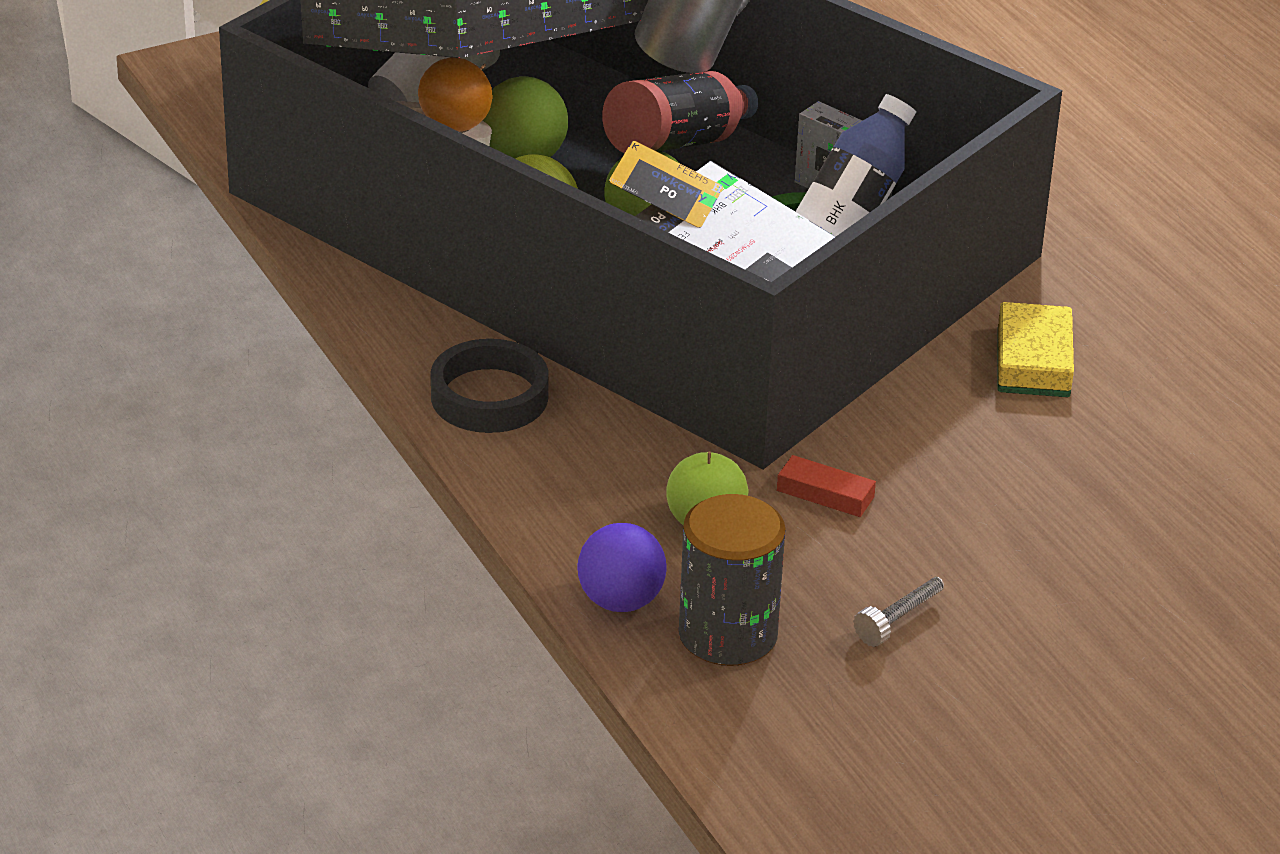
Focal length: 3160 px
What depth does the camera see the sponge at (1035, 349) at, in feet? Just the number.
=> 8.6
Find the depth of the bolt at (880, 621). [feet] Just the number.
=> 7.7
Say the depth of the block at (826, 486). [feet] Just the number.
=> 8.1
Give me the direct distance from the can at (731, 579) to the block at (826, 486). [feet] Just the number.
=> 0.7
Camera-wise, point (343, 713) or the can at (731, 579), which is closer?
=> can at (731, 579)
Find the distance between the bolt at (880, 621) and the sponge at (1035, 349). [feet] Just the number.
=> 1.2
Does point (179, 29) or point (865, 482) sit farther from the camera?
=> point (179, 29)
Find the distance between point (243, 50) and point (469, 502). [feet] Just the number.
=> 1.6
